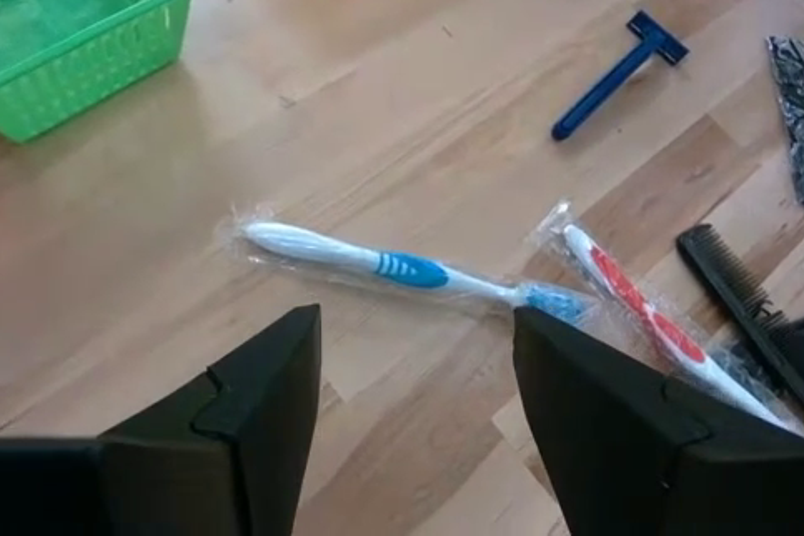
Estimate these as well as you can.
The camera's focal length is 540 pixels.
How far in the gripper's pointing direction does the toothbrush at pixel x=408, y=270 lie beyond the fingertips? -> About 12.8 cm along the axis.
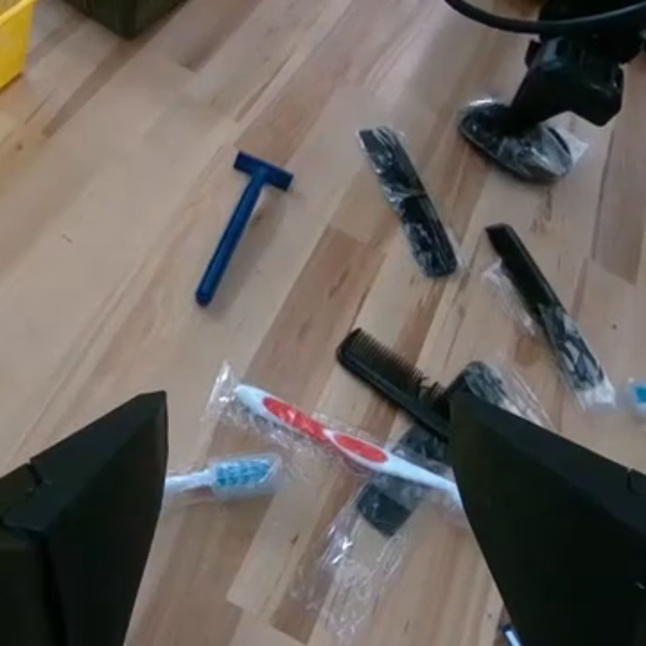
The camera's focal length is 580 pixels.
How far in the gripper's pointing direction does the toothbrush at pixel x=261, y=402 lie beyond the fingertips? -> About 18.4 cm along the axis.
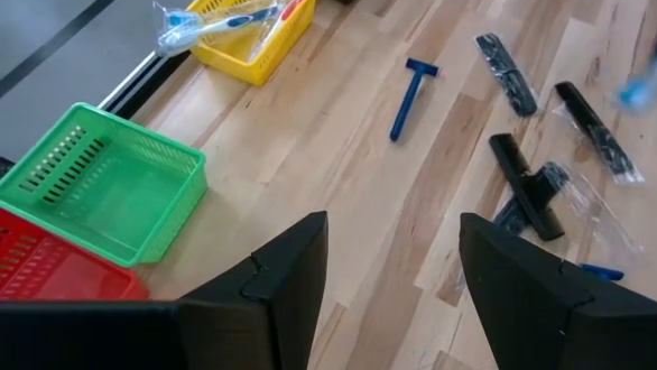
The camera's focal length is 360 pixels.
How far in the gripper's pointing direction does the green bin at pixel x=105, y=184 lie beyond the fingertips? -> About 25.0 cm along the axis.
